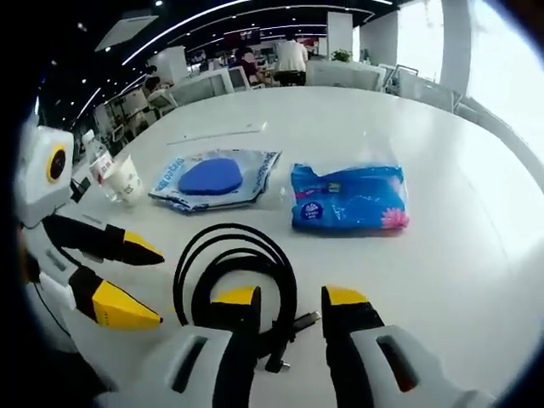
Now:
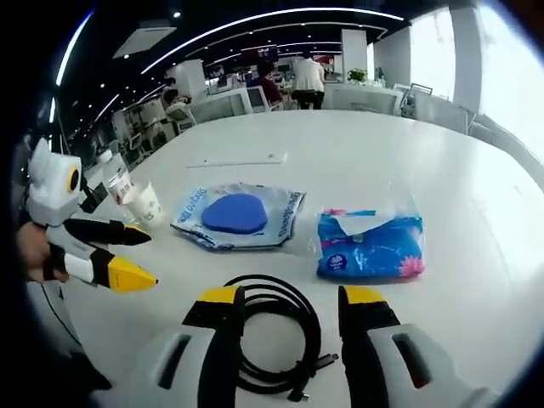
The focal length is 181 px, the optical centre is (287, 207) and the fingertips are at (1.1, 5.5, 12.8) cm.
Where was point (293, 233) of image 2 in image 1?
[266, 187]
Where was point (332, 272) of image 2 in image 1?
[308, 222]
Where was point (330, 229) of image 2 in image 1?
[304, 180]
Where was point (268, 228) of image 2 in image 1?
[242, 186]
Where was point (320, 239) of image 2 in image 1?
[293, 189]
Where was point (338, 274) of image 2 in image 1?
[315, 225]
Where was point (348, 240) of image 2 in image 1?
[323, 190]
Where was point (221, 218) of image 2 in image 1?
[197, 182]
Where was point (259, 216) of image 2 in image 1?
[234, 177]
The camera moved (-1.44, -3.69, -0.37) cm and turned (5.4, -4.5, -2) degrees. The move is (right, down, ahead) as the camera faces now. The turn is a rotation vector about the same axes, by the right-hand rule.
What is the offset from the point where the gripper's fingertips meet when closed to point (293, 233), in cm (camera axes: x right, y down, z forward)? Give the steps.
In image 1: (266, 187)
Lens distortion: small
Corrected for the turn = (266, 187) rotated by (-5.4, 4.5, 2) degrees = (281, 204)
Parallax in y = 204 - 233 = -29 px
Pixels from centre = 204 - 207 = -3 px
Depth = (focal length × move down - pixels from centre × move ahead) / parallax = (181 × (-3.69) - (-3) × (-0.37)) / (-29) = (-667.89 - 1.11) / (-29) = -669 / (-29) = 23.1 cm
Right of the camera = (x - centre x) × depth / focal length = (293 - 287) × 23.1 / 181 = 0.8 cm
Down from the camera = (y - centre y) × depth / focal length = (233 - 207) × 23.1 / 181 = 3.3 cm
From the fingertips = (right, down, depth) - fingertips = (0.8, 3.3, 23.1) - (1.1, 5.5, 12.8) = (-0.3, -2.2, 10.3) cm
Is that point where the fingertips would close? no
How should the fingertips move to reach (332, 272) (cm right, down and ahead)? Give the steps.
In image 1: (308, 222)
Lens distortion: too large to triangulate
Estimated depth ≈ 18.1 cm
Right of the camera ≈ 4.9 cm
Down from the camera ≈ 7.0 cm
From the fingertips = (right, down, depth) - fingertips = (4.9, 7.0, 18.1) - (1.1, 5.5, 12.8) = (3.8, 1.5, 5.3) cm
Is that point where the fingertips would close? no
